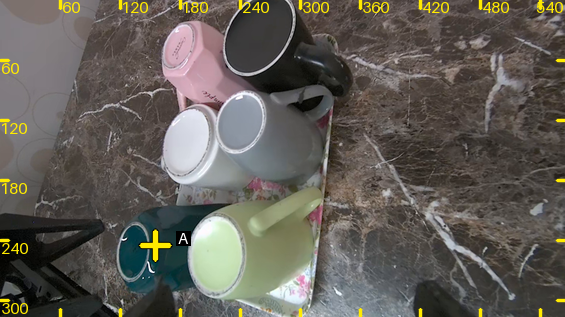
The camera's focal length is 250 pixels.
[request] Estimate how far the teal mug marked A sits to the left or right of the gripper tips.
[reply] About 121 mm to the left, I think.
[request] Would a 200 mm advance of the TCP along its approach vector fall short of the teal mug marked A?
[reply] No.
